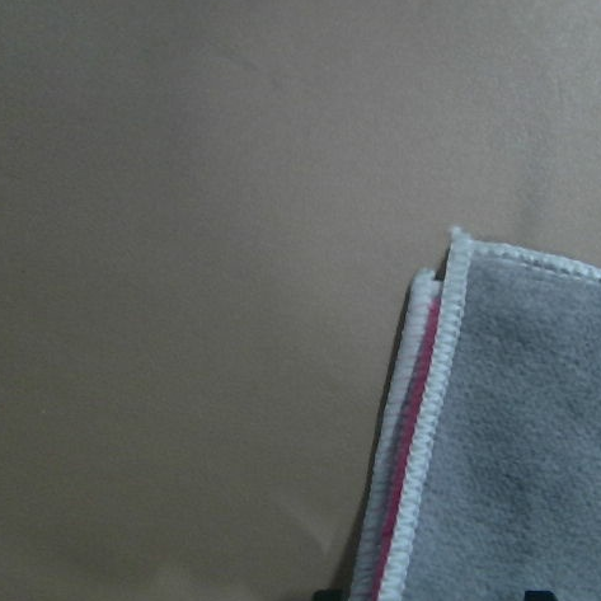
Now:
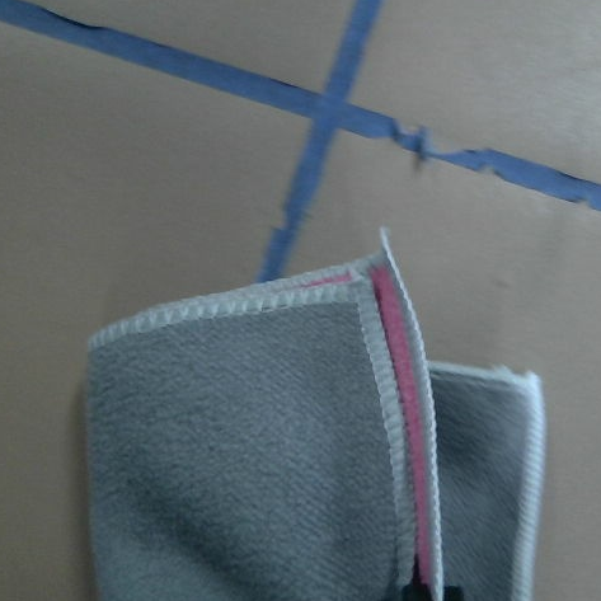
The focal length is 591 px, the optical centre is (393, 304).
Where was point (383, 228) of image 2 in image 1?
out of view
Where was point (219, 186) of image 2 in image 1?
out of view
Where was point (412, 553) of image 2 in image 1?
out of view
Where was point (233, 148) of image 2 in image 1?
out of view
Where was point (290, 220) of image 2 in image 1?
out of view
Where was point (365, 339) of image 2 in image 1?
out of view
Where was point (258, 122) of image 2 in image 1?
out of view
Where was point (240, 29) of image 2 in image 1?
out of view
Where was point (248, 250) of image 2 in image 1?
out of view
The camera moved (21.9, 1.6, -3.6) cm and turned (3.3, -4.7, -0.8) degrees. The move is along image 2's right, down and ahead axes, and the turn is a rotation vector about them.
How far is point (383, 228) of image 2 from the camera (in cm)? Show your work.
In image 1: out of view, so can't triangulate
Depth by eye ≈ 21.7 cm
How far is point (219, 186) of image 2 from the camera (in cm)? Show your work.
In image 1: out of view, so can't triangulate
Depth by eye ≈ 21.5 cm
